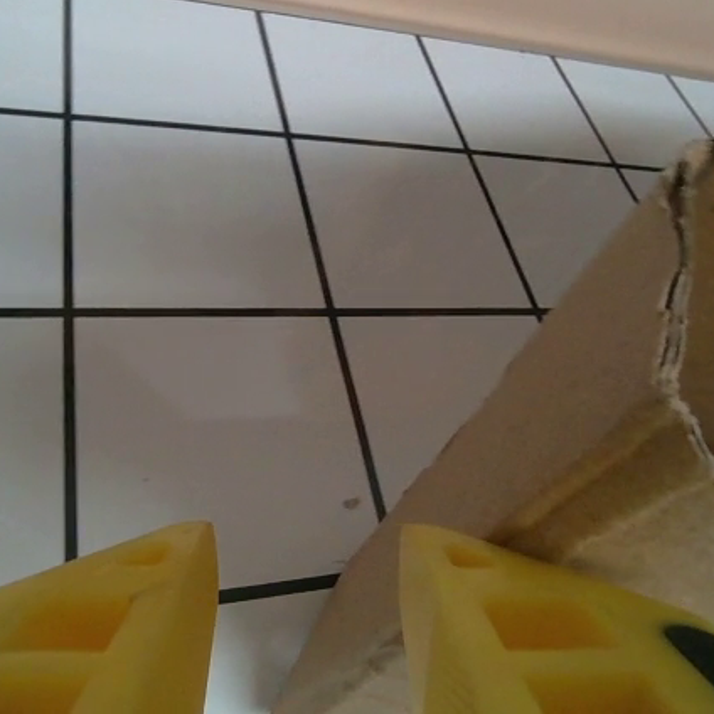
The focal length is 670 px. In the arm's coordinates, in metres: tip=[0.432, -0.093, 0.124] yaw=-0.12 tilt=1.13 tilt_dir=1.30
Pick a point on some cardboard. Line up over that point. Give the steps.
Cardboard: pixel (655, 445)
Where the gripper would land: (184, 678)
Error right in the image ≈ 0.023 m
Error up in the image ≈ 0.001 m
Image right, in the arm's axes = (cos(yaw), sin(yaw)) = (cos(-0.12), sin(-0.12)) = (0.993, -0.120)
Image up, in the arm's axes = (-sin(yaw), cos(yaw)) = (0.120, 0.993)
Move = error right · image right + error up · image up = 0.023 · (0.993, -0.120) + 0.001 · (0.120, 0.993) = (0.023, -0.002) m
New position = tip + move = (0.432, -0.093) + (0.023, -0.002) = (0.455, -0.095) m
Length of the move = √(0.023² + (-0.002)²) = 0.023 m
Already lined up (within 0.02 m)? 0.023 ≥ 0.02, so no
